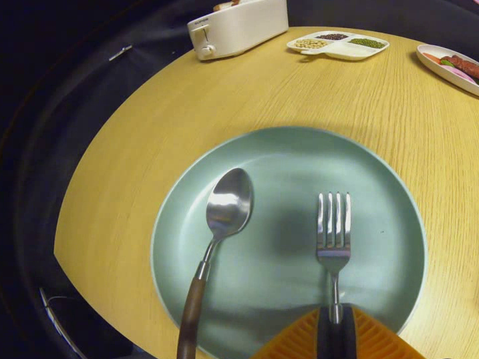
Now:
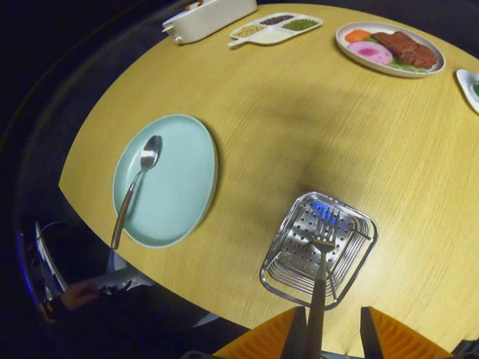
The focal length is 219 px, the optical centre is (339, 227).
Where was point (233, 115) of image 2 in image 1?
[372, 131]
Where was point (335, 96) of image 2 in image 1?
[469, 118]
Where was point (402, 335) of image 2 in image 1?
on the gripper
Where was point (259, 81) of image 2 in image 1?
[378, 94]
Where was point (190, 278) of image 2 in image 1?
out of view
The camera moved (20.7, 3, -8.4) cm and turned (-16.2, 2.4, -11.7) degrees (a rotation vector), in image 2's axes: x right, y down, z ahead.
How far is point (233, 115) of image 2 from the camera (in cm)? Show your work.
In image 1: (372, 131)
Lens distortion: too large to triangulate
Depth by eye ≈ 25.0 cm
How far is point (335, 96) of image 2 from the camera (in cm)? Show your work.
In image 1: (469, 118)
Lens distortion: too large to triangulate
Depth by eye ≈ 26.2 cm
